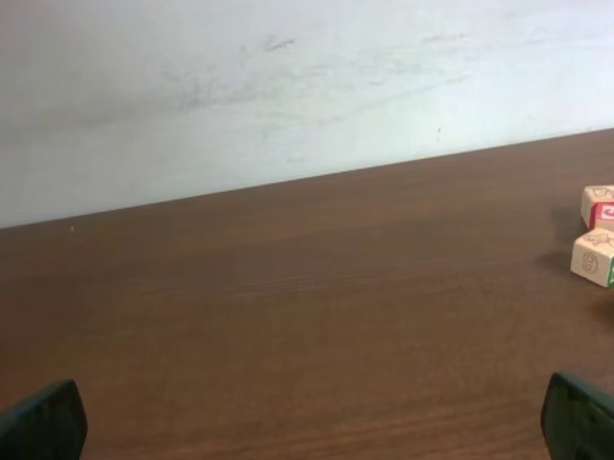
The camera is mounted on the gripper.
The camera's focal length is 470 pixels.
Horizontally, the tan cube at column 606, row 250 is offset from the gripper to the right.
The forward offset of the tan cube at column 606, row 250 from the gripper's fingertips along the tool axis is 23.8 cm.
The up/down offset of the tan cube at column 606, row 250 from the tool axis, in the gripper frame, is 9.0 cm down.
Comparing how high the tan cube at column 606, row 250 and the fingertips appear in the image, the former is higher.
